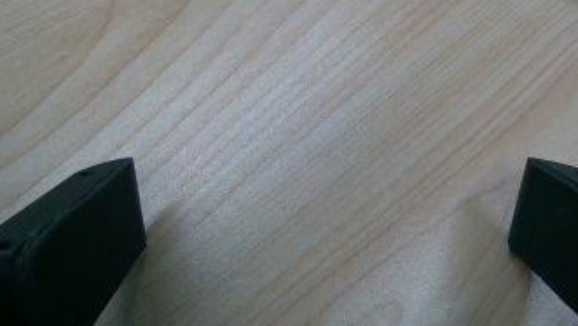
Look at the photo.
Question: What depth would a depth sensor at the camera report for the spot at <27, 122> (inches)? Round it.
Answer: 4 in

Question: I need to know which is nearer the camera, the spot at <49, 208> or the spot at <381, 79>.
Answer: the spot at <49, 208>

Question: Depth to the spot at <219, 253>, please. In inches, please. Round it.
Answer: 4 in

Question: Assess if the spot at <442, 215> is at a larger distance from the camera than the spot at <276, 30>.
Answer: no

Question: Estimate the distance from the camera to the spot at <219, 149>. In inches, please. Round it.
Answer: 4 in

